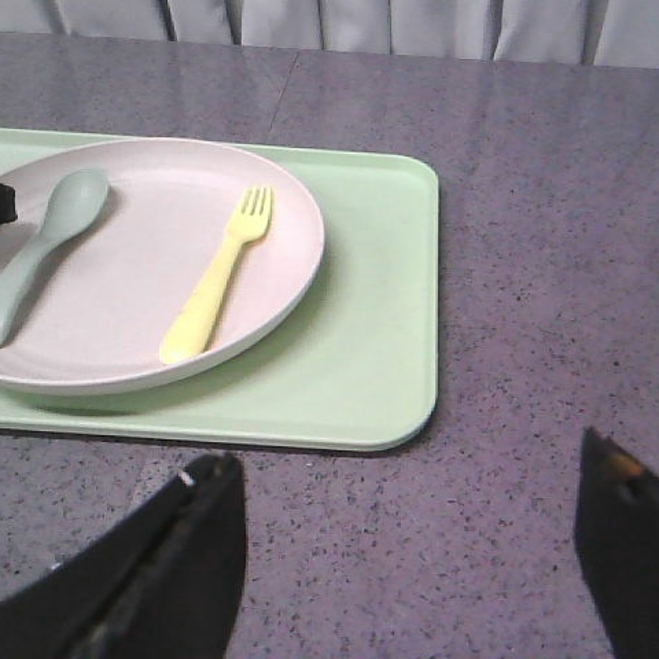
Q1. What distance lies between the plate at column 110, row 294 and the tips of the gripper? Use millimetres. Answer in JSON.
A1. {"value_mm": 324}

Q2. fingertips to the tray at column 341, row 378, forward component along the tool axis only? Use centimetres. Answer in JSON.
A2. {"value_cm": 22}

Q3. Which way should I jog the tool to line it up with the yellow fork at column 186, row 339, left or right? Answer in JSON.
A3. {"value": "left"}

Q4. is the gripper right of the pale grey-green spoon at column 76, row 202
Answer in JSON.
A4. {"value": true}

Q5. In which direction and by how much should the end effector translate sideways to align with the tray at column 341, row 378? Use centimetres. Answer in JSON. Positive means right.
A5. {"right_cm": -3}

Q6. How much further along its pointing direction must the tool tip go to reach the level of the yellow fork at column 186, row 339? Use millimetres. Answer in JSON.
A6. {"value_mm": 230}

